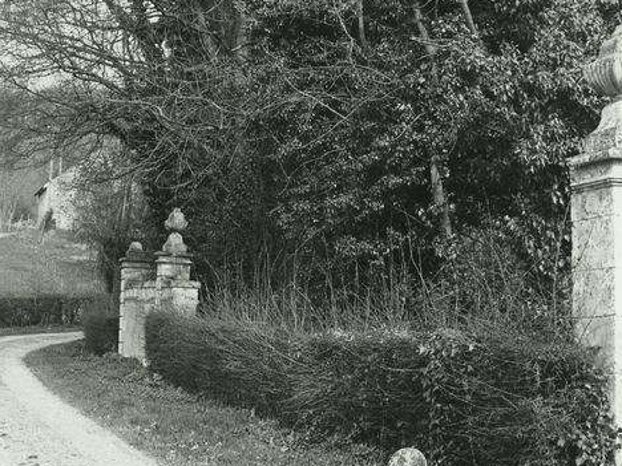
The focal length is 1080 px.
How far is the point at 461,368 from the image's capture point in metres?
9.81

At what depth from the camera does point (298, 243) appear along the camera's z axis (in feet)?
60.6

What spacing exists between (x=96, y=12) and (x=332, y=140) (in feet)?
28.9

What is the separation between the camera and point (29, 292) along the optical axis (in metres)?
42.6

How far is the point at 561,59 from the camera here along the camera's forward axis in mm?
14504

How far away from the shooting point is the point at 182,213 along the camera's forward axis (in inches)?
939

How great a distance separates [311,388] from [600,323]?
4797 millimetres

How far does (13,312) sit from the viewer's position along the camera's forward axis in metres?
38.8

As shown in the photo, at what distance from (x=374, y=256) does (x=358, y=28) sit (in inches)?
149

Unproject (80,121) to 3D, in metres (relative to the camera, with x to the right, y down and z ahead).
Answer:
(-5.03, -2.44, 23.28)

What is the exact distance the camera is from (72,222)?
55.4 meters

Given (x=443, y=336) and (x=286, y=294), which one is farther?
(x=286, y=294)

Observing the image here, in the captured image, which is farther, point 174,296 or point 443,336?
point 174,296

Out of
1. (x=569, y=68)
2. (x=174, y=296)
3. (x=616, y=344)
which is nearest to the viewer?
(x=616, y=344)

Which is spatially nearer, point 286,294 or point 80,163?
point 286,294

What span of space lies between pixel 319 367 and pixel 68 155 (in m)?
14.9

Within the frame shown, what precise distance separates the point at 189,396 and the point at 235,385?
185 centimetres

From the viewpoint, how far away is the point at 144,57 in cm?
2379

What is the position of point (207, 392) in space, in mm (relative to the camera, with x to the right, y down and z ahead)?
(-1585, 2444, 16687)

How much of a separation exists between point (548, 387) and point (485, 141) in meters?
6.79

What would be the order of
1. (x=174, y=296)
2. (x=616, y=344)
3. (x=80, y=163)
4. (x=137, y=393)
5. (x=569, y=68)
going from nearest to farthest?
(x=616, y=344) < (x=569, y=68) < (x=137, y=393) < (x=174, y=296) < (x=80, y=163)

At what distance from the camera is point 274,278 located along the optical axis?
20367mm

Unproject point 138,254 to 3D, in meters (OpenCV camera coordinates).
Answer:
(-3.81, 0.48, 23.87)
